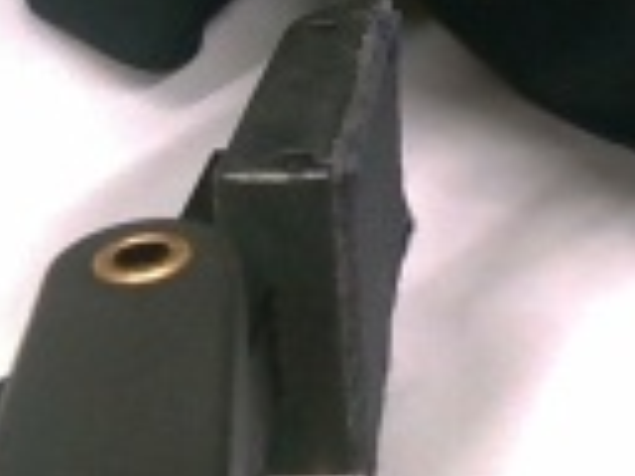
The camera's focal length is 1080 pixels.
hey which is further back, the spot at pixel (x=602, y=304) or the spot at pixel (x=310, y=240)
the spot at pixel (x=602, y=304)
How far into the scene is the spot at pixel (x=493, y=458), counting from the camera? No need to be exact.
122 millimetres
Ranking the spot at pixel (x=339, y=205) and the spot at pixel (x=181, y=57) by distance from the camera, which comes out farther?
the spot at pixel (x=181, y=57)
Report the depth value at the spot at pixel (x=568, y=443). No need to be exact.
122 millimetres
